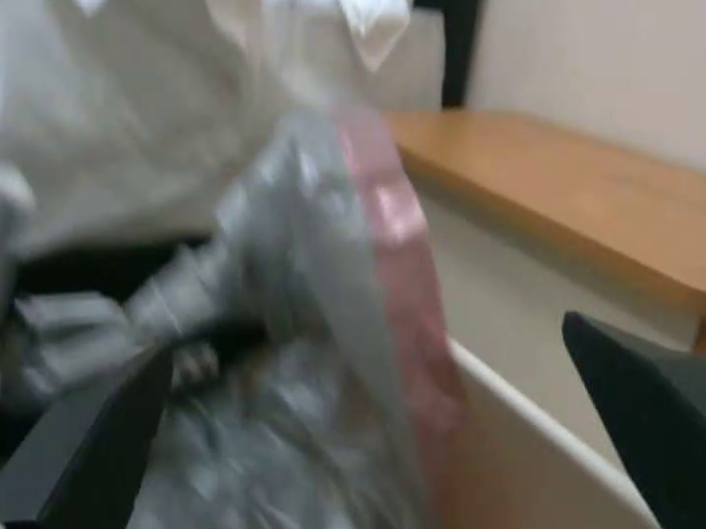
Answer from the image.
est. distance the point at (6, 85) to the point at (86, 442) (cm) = 38
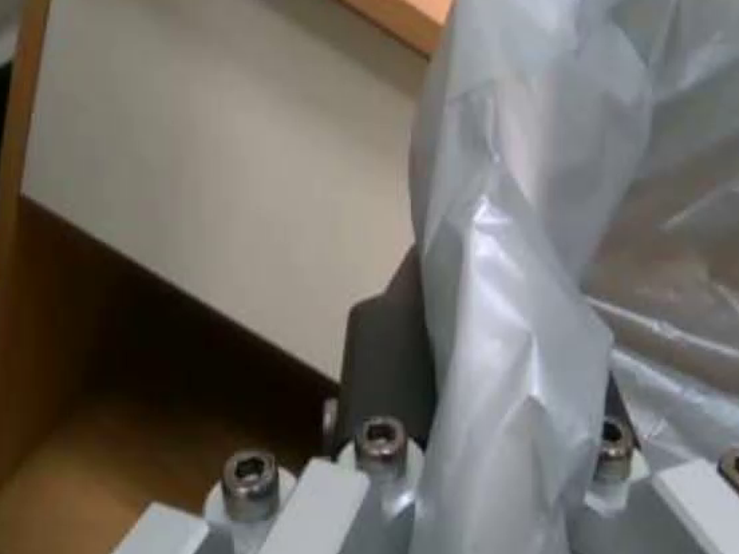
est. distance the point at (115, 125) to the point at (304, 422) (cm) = 39
